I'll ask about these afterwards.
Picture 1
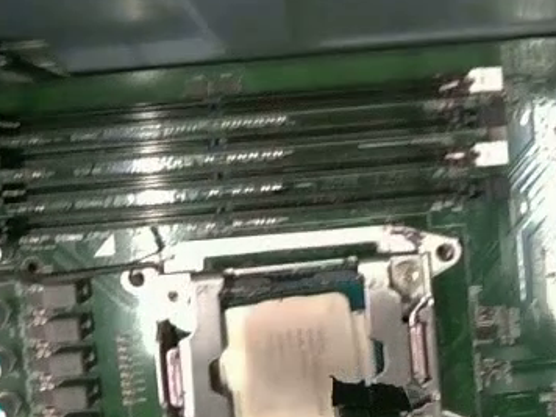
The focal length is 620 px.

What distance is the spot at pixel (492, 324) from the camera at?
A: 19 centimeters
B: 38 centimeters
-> A: 19 centimeters
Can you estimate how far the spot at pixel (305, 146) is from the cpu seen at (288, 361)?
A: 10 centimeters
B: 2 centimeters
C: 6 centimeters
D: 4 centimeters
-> C: 6 centimeters
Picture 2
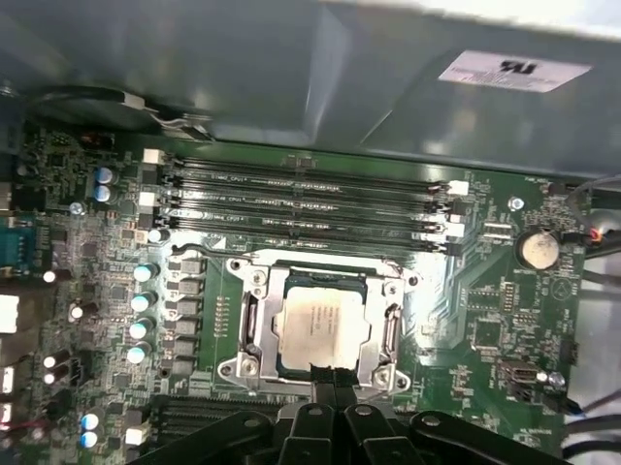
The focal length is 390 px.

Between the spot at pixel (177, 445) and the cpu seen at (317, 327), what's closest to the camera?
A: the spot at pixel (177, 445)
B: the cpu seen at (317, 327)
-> A: the spot at pixel (177, 445)
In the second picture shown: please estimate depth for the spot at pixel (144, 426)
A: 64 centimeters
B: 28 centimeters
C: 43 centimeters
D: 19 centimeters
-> D: 19 centimeters
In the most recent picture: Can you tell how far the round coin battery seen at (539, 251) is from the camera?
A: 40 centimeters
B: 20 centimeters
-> B: 20 centimeters
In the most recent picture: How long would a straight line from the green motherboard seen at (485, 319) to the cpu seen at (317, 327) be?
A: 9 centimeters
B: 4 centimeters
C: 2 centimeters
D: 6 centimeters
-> A: 9 centimeters
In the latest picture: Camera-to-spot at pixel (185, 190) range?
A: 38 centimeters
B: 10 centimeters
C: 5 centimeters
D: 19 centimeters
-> D: 19 centimeters
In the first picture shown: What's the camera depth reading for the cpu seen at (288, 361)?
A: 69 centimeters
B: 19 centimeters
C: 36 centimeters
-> B: 19 centimeters
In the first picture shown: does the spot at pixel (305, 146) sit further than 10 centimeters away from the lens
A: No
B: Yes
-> B: Yes
